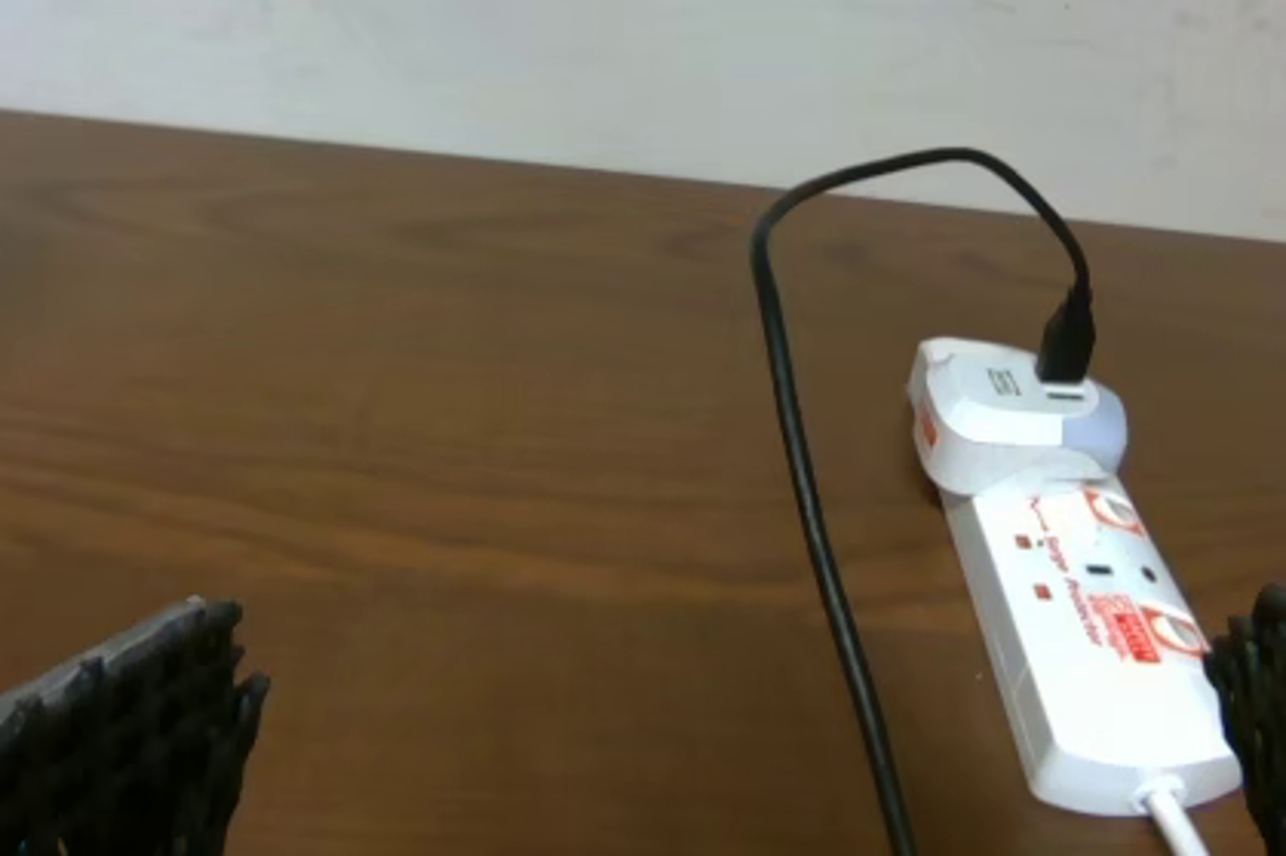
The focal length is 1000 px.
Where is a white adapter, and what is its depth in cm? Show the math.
Location: (1094, 630)
Edges: (996, 348), (1150, 811)
Span in the image = √((1150 − 996)² + (811 − 348)²) = 488 px
Actual span ≈ 15.8 cm
Distance from the camera = focal length × actual span / span in the image = 1000 × 15.8 / 488 = 32.4 cm
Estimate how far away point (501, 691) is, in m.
0.28
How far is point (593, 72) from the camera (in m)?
0.59
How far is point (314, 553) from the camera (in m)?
0.32
